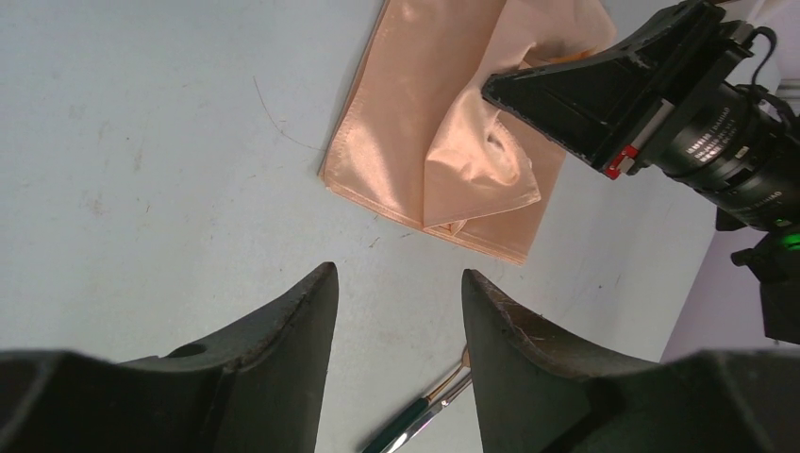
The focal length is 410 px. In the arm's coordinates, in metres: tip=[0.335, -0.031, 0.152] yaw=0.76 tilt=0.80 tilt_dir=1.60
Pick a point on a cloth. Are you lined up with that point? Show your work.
Cloth: pixel (437, 160)
Where the gripper would land if lowered straight down: (273, 199)
Gap right in the image ~ 0.118 m
Gap up in the image ~ 0.016 m
Image right, in the arm's axes = (cos(yaw), sin(yaw)) = (cos(0.76), sin(0.76)) = (0.725, 0.689)
Image up, in the arm's axes = (-sin(yaw), cos(yaw)) = (-0.689, 0.725)
Move = gap right * image right + gap up * image up = 0.118 * (0.725, 0.689) + 0.016 * (-0.689, 0.725) = (0.075, 0.093) m
Goal = tip + move = (0.335, -0.031) + (0.075, 0.093) = (0.410, 0.062) m
Distance to move = sqrt(0.075**2 + 0.093**2) = 0.119 m
Lined up (within 0.02 m)? 0.119 >= 0.02, so no
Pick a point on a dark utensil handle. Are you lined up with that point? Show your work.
Dark utensil handle: pixel (395, 427)
Where the gripper would land if lowered straight down: (273, 199)
Gap right in the image ~ 0.092 m
Gap up in the image ~ -0.240 m
Image right, in the arm's axes = (cos(yaw), sin(yaw)) = (cos(0.76), sin(0.76)) = (0.725, 0.689)
Image up, in the arm's axes = (-sin(yaw), cos(yaw)) = (-0.689, 0.725)
Move = gap right * image right + gap up * image up = 0.092 * (0.725, 0.689) + (-0.240) * (-0.689, 0.725) = (0.232, -0.111) m
Goal = tip + move = (0.335, -0.031) + (0.232, -0.111) = (0.567, -0.142) m
Distance to move = sqrt(0.232**2 + (-0.111)**2) = 0.257 m
Lined up (within 0.02 m)? 0.257 >= 0.02, so no
